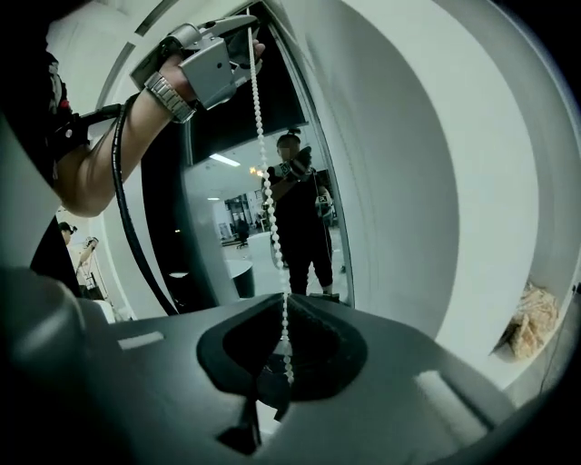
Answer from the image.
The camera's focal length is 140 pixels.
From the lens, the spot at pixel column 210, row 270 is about 74 cm away.
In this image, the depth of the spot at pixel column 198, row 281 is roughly 73 cm.
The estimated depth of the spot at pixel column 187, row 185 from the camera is 67 cm.
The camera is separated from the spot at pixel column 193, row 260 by 71 cm.
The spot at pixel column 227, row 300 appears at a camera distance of 81 cm.
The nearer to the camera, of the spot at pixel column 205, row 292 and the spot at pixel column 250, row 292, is the spot at pixel column 205, row 292.
